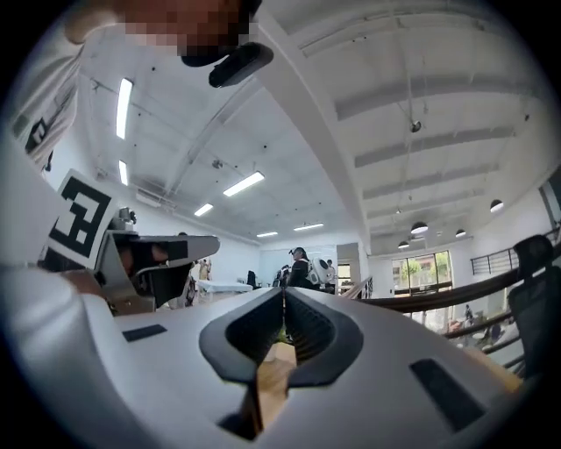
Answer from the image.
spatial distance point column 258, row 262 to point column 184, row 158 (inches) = 232.5
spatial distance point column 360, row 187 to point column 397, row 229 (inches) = 168.7
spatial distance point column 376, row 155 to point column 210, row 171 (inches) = 179.3
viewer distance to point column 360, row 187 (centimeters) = 382.4
